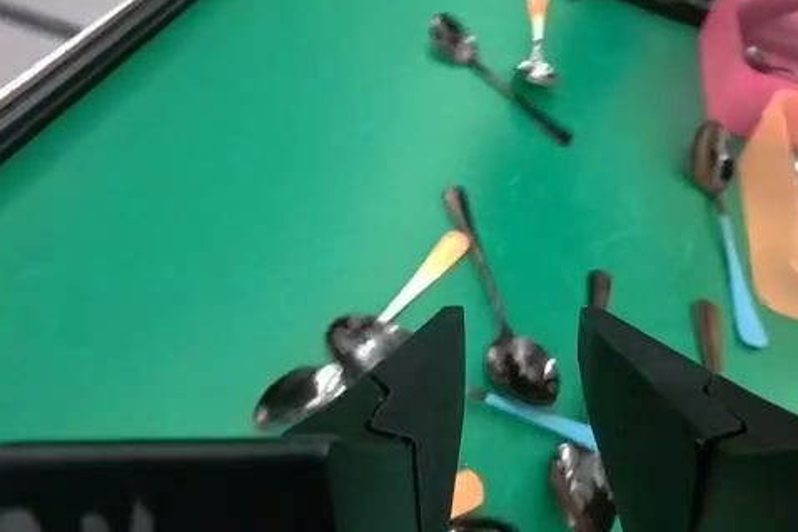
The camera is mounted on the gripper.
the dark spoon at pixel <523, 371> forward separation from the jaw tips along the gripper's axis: 0.157 m.
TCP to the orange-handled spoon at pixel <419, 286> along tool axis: 0.205 m.
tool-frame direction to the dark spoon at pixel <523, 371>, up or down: Down.
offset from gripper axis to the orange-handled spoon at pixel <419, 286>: 0.043 m to the left, 0.086 m down.
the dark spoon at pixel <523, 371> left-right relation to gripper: Right.
